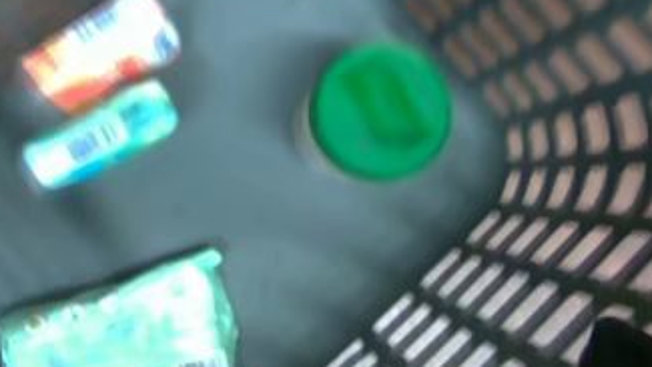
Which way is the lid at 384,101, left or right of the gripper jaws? Right, I think.
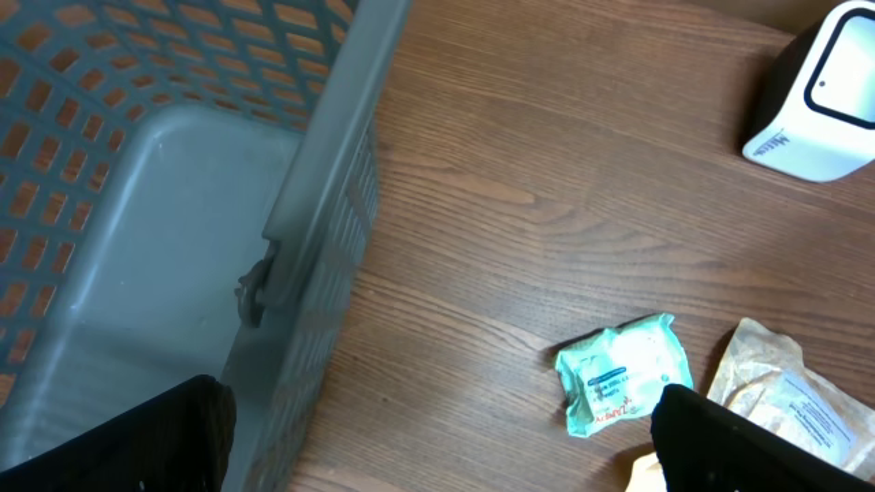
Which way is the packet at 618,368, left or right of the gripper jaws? Right, I think.
